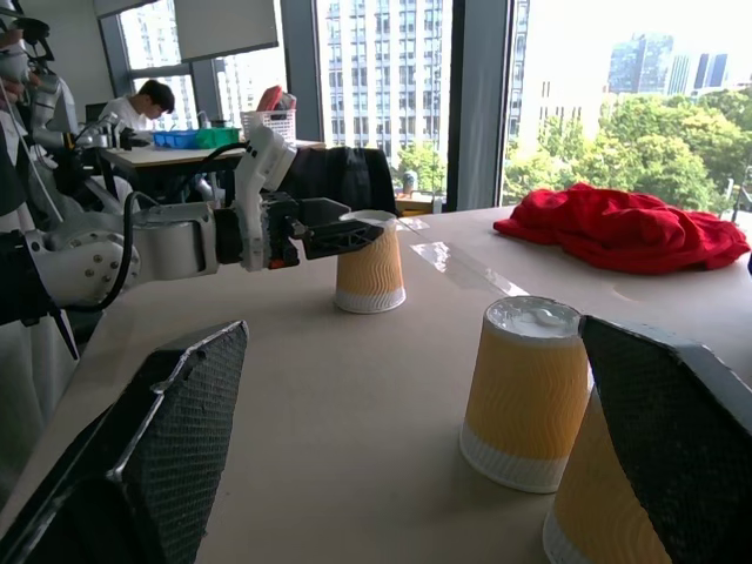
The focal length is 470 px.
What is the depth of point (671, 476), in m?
0.071
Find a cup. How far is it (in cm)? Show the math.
Location: (529, 393)
Endpoints: (510, 487), (547, 299)
Size in pixels = √((547 − 510)² + (487 − 299)²) = 192 px
Physical size ≈ 10.4 cm
Distance = focal length × physical size / size in pixels = 470 × 10.4 / 192 = 25.5 cm
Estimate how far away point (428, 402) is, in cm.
32.4
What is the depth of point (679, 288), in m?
0.492
